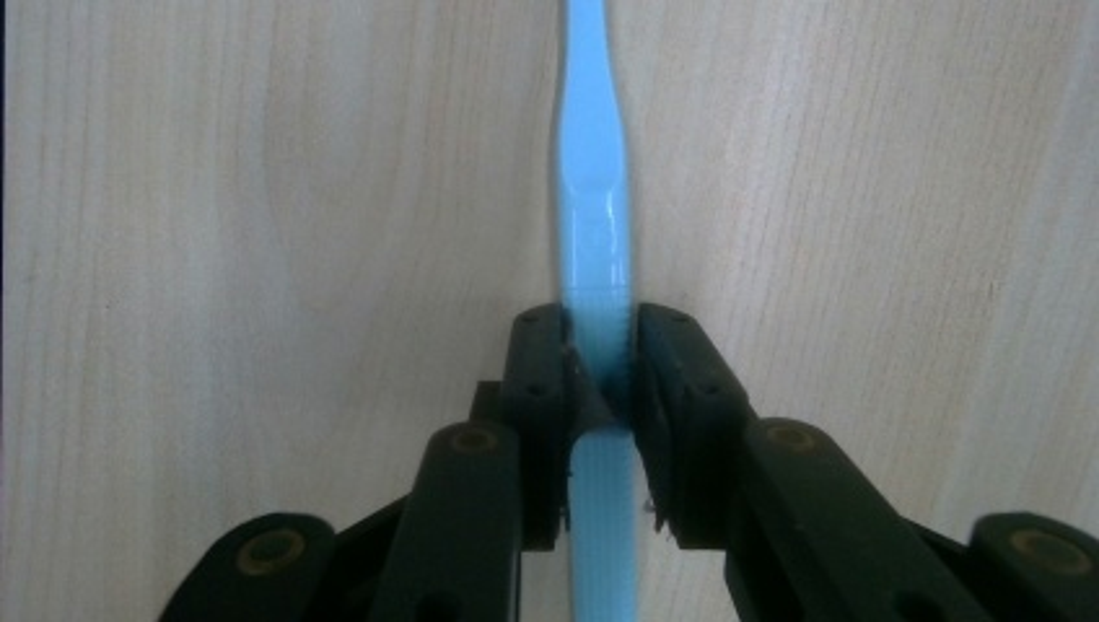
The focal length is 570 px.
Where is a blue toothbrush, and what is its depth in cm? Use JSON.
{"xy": [594, 244], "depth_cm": 10.5}
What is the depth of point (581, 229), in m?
0.105
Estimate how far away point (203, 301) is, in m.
0.112
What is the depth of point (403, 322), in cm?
11.2
